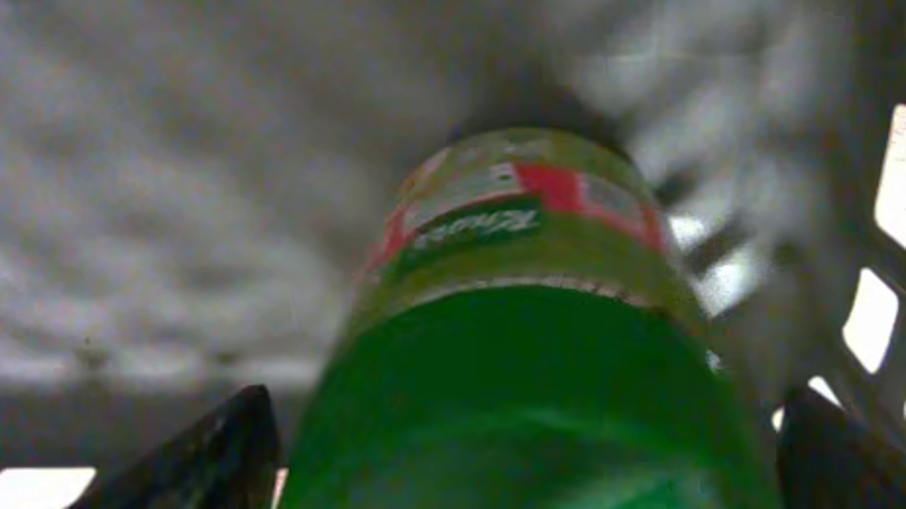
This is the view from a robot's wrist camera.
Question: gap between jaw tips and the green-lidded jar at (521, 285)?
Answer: 23 mm.

